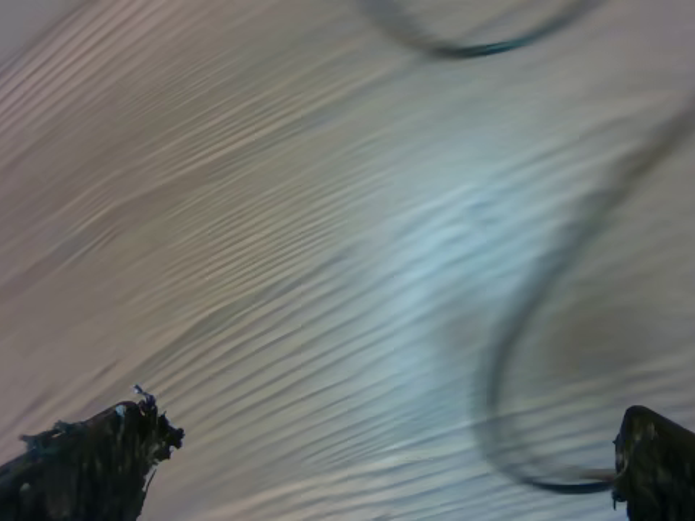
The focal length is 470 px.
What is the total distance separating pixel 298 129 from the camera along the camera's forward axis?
303mm

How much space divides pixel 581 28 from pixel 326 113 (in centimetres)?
15.4

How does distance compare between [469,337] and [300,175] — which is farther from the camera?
[300,175]

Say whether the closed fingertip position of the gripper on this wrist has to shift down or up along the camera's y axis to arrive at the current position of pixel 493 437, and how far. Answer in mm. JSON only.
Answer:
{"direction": "down", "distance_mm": 65}

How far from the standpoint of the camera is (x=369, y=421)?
0.28 metres

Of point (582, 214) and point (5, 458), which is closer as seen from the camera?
point (582, 214)

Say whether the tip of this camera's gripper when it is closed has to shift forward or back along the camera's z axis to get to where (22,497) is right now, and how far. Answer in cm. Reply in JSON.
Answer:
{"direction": "back", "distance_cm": 2.9}

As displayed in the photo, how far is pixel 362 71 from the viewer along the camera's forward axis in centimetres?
28.8

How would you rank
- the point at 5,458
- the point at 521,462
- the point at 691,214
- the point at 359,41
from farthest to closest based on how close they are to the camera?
1. the point at 5,458
2. the point at 359,41
3. the point at 521,462
4. the point at 691,214

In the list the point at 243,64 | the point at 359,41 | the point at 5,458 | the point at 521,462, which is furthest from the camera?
the point at 5,458

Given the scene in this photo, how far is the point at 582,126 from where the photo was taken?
24.3 centimetres

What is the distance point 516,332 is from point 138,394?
25.9 centimetres

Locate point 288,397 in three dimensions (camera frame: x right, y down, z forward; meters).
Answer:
(-0.036, 0.086, 0.300)

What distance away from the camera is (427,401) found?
270 millimetres

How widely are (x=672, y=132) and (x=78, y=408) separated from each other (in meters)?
0.42

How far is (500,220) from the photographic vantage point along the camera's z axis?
258mm

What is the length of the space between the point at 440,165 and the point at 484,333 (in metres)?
0.10

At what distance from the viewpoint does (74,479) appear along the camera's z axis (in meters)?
0.07

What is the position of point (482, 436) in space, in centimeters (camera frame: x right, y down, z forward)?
(7.7, 9.9, 25.8)

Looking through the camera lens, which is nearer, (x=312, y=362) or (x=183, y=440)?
(x=312, y=362)

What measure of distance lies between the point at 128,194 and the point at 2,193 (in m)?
0.12

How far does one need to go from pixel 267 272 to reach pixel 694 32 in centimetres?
27.5

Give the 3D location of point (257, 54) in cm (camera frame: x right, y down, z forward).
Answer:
(-5.9, -13.6, 31.4)

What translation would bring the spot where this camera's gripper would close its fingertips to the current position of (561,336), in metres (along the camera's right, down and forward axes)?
(0.107, 0.007, 0.150)

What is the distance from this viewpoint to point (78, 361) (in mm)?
359

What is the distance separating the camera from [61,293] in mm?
367

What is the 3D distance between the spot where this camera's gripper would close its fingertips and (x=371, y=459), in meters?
0.20
